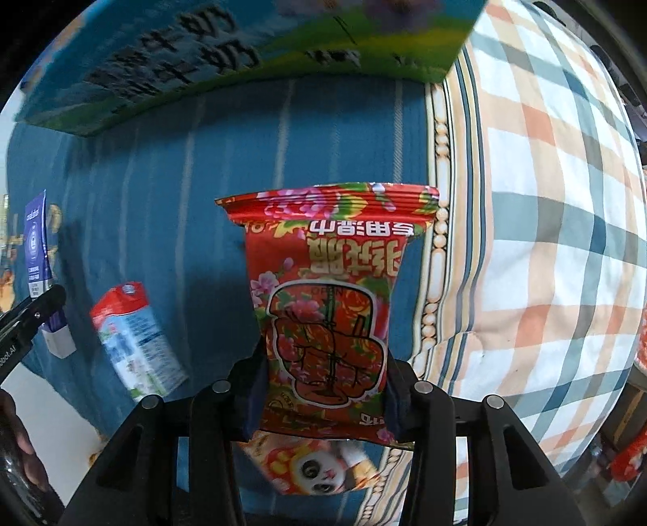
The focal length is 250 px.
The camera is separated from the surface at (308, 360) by 85 mm.
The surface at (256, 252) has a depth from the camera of 82 mm.
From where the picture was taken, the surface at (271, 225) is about 80 mm away.
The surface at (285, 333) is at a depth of 85 mm.
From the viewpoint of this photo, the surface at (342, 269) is 77 mm away.
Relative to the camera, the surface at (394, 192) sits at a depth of 74 mm.
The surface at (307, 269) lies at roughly 79 mm from the camera.
